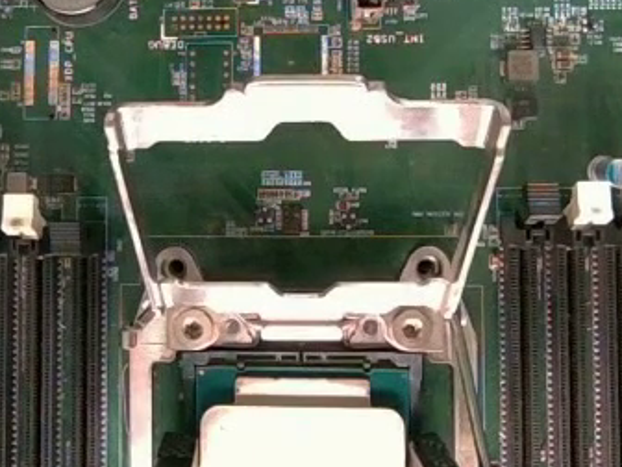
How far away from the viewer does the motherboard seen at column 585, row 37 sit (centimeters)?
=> From the viewpoint of this photo, the motherboard seen at column 585, row 37 is 16.5cm away.
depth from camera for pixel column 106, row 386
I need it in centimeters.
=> The distance from the camera to pixel column 106, row 386 is 16.3cm.
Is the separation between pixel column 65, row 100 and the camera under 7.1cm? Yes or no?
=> No
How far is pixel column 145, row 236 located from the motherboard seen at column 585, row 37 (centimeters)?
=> The distance from pixel column 145, row 236 to the motherboard seen at column 585, row 37 is 10.7cm.
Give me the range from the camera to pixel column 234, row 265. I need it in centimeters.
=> The z-distance from the camera to pixel column 234, row 265 is 16.5cm.
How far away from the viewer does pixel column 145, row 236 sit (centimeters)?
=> Relative to the camera, pixel column 145, row 236 sits at a depth of 16.0cm.
